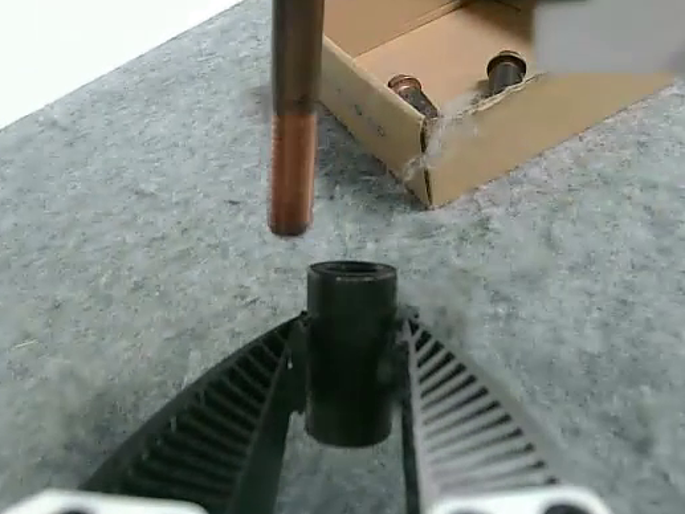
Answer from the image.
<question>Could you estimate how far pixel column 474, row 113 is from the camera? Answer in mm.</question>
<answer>Somewhere near 248 mm.</answer>
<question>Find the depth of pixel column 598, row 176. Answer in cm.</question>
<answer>It's roughly 27.1 cm from the lens.</answer>
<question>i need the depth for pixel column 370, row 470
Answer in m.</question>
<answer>It's roughly 0.200 m from the lens.</answer>
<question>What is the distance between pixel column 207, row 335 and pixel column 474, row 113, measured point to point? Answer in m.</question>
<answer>About 0.146 m, straight-line.</answer>
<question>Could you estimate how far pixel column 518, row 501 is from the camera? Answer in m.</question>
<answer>About 0.078 m from the camera.</answer>
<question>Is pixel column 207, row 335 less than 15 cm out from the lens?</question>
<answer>no</answer>
